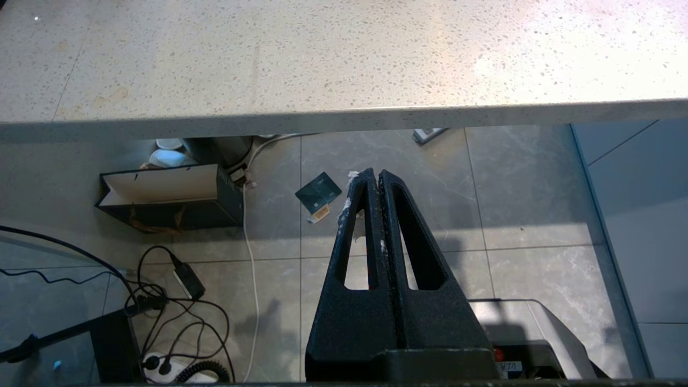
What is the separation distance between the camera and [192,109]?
1.044ft

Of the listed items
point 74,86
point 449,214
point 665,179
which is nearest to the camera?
point 74,86

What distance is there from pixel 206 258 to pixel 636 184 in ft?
4.031

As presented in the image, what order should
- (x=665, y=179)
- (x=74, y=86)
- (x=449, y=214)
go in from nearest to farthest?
1. (x=74, y=86)
2. (x=665, y=179)
3. (x=449, y=214)

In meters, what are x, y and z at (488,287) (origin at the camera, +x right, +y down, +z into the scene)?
(0.447, 0.277, 1.078)

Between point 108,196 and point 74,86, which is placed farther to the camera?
point 108,196

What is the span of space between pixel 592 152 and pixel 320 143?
873 mm

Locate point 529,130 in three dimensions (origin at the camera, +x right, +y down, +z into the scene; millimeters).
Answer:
(678, -251, 1271)

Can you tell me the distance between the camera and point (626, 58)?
34.6 cm

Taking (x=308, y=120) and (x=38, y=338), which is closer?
(x=308, y=120)

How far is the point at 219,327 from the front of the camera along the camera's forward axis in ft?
3.331

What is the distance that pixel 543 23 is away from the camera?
0.361 meters

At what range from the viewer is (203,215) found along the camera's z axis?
101.9cm

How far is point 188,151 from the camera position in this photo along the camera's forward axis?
1.074 m

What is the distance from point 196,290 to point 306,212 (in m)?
0.409

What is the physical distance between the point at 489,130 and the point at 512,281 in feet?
1.823

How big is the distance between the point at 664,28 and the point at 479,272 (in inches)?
33.45

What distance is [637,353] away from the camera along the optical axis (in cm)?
97.6

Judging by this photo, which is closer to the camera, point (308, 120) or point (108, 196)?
point (308, 120)

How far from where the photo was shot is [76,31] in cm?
34.7

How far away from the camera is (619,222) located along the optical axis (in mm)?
1000

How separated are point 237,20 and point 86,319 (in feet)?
3.475

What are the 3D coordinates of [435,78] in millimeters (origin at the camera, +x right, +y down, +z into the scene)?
(88, -117, 336)
